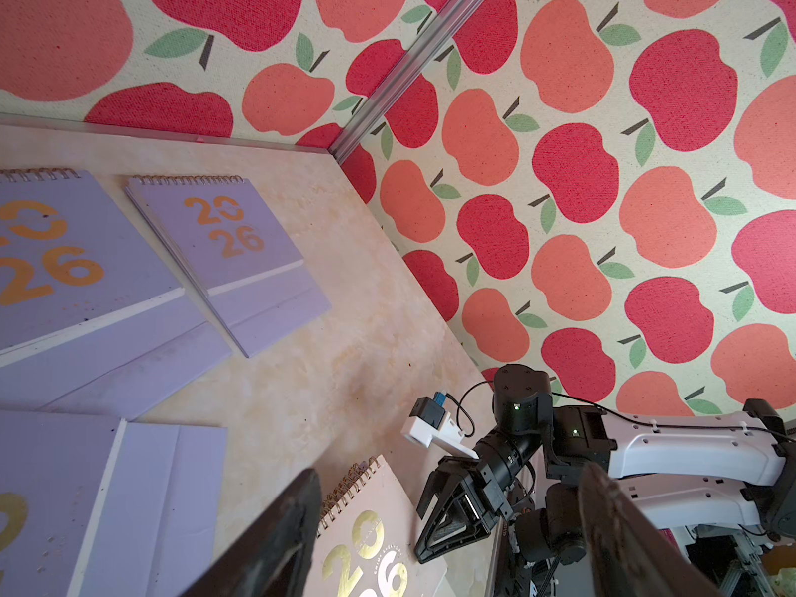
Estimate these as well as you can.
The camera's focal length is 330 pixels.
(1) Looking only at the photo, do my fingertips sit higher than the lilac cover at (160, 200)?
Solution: No.
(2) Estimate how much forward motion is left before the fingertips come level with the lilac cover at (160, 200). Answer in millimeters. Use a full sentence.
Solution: To be level with the lilac cover at (160, 200), the gripper must still advance 302mm.
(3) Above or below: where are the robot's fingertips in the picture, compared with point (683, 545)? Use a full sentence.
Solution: In the picture, the robot's fingertips are above point (683, 545).
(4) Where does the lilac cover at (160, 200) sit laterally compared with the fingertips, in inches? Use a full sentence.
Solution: In the left-right direction, the lilac cover at (160, 200) is displaced from the claw by 12.1in left.
